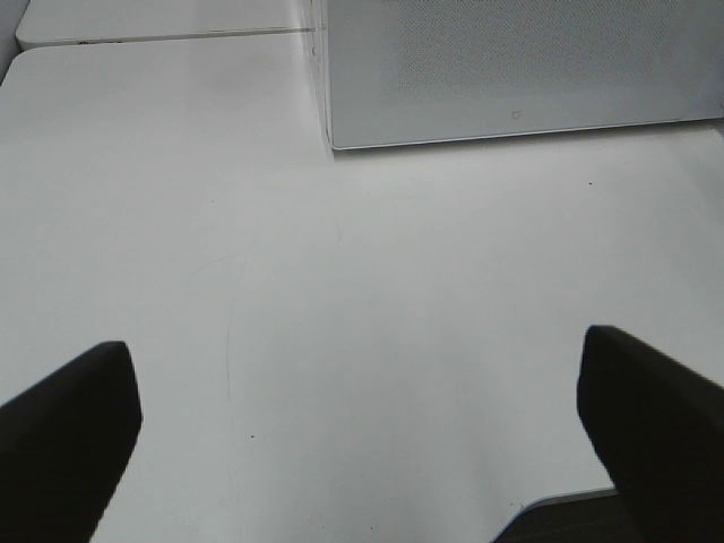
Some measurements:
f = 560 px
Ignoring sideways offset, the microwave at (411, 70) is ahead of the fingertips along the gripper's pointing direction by 39 cm.
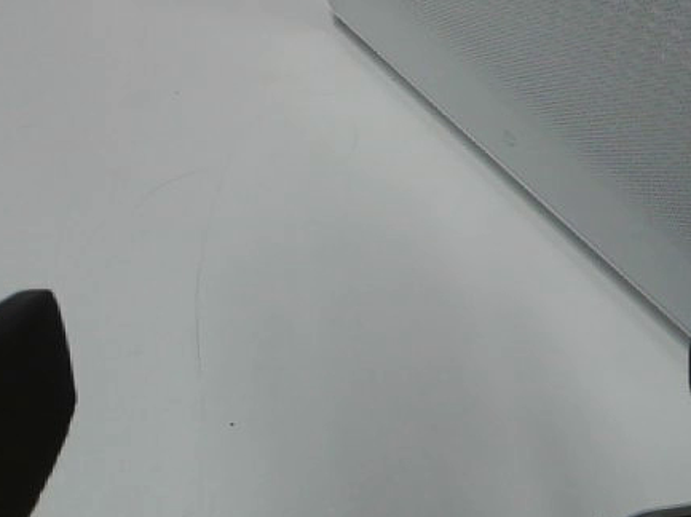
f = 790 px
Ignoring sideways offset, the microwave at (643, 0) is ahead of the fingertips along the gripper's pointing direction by 21 cm.
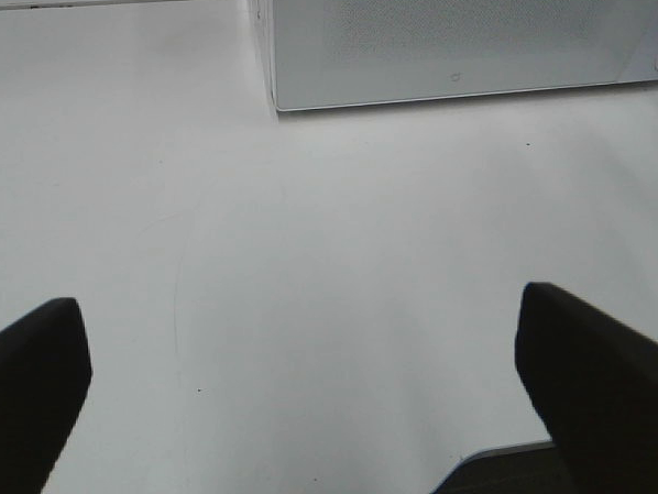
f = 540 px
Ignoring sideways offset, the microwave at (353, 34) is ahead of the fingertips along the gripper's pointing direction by 39 cm.
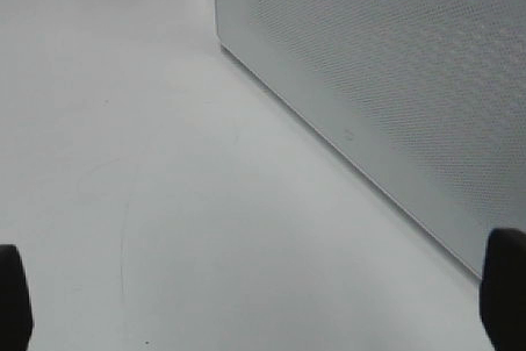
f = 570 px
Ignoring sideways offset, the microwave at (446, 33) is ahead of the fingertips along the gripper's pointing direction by 21 cm.
